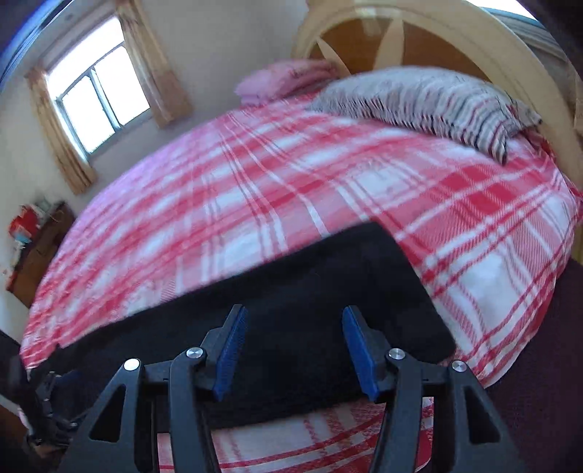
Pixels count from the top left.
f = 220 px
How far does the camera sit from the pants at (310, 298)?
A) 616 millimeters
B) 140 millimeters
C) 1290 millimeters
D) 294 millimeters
B)
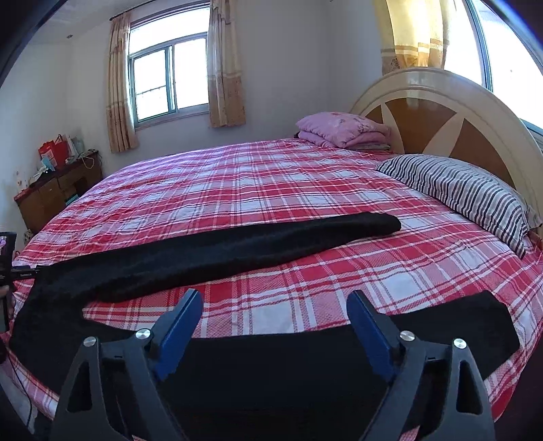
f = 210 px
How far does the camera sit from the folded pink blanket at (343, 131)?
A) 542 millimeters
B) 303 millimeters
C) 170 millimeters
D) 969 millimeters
D)
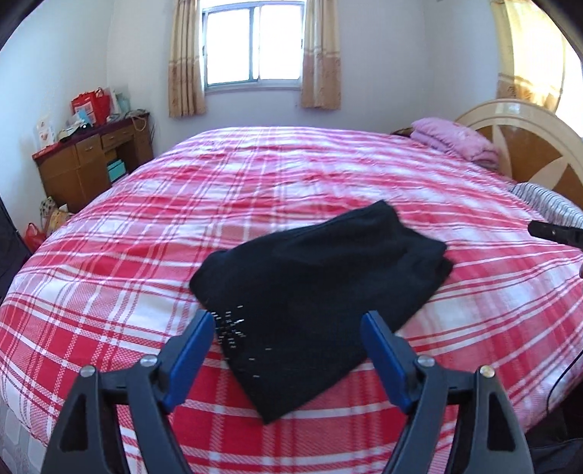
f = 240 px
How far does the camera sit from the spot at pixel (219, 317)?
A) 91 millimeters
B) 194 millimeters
B)
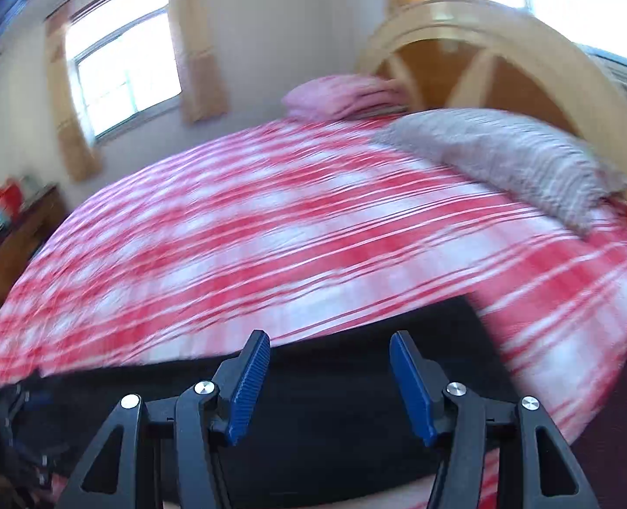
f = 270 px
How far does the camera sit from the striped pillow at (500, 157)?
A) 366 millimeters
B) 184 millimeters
A)
